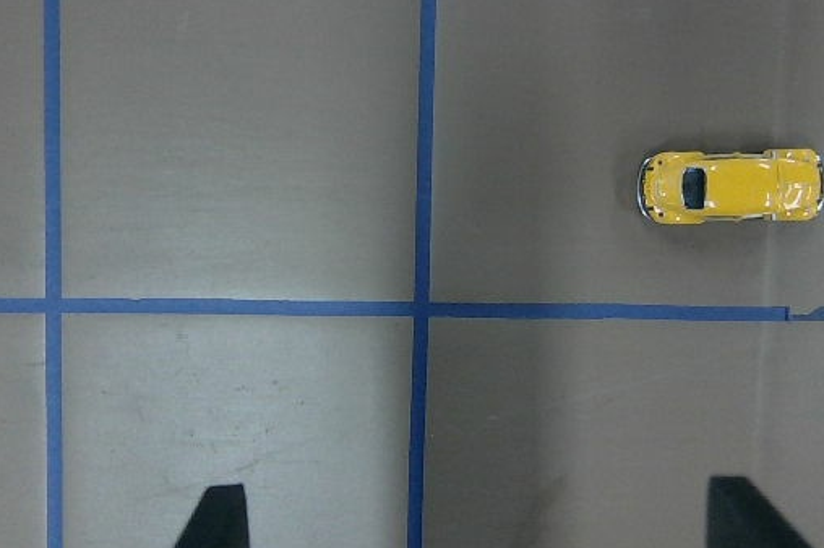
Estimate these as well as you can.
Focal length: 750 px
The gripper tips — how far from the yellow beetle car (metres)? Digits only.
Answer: 0.368
